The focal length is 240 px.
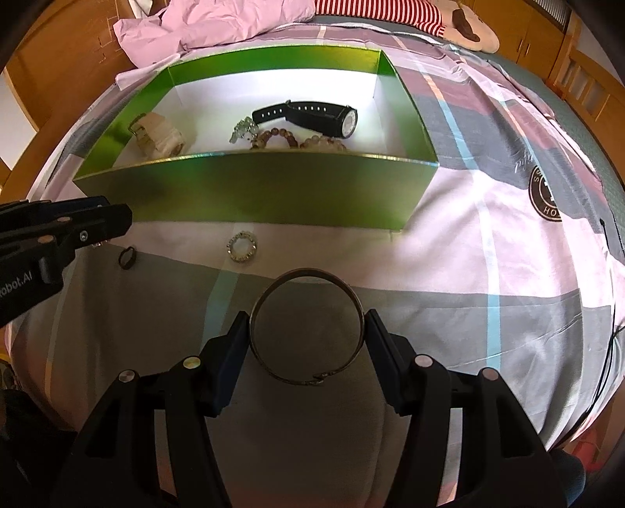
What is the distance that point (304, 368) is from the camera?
0.14 m

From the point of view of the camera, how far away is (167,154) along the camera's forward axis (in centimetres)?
18.4

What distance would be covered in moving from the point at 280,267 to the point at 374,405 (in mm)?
113

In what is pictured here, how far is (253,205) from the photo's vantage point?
16.0cm

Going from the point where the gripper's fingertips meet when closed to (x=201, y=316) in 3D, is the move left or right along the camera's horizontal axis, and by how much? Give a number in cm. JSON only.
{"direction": "left", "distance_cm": 7.6}

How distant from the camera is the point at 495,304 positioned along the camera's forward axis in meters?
0.15

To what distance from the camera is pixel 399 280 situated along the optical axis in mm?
161

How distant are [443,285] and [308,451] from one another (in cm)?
14.9

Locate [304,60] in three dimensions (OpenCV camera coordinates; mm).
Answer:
(-5, -227, 214)

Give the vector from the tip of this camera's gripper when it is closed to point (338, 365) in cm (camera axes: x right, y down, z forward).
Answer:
(1.8, 3.3, 1.0)

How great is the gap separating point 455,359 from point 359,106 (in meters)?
0.28

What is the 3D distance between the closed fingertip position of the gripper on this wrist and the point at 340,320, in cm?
3.0

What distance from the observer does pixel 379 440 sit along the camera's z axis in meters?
0.12

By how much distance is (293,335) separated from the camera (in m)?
0.15

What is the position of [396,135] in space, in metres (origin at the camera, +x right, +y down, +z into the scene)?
(0.076, -0.103, 0.181)

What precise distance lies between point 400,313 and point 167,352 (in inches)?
6.55

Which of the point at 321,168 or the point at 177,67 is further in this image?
the point at 177,67

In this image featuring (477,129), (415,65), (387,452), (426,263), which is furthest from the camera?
(415,65)

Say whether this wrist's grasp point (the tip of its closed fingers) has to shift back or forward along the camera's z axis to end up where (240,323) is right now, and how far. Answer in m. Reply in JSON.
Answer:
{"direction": "back", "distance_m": 0.026}

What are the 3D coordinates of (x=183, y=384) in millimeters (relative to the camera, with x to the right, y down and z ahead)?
(-40, 41, 61)

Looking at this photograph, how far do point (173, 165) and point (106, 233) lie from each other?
0.185ft

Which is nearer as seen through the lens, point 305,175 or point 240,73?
point 305,175

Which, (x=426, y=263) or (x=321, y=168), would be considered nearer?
(x=321, y=168)

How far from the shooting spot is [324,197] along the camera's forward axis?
0.485ft

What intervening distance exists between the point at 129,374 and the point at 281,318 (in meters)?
0.10

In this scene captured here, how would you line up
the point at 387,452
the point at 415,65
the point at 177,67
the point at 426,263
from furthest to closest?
the point at 415,65, the point at 177,67, the point at 426,263, the point at 387,452

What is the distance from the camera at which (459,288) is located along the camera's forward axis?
0.513ft
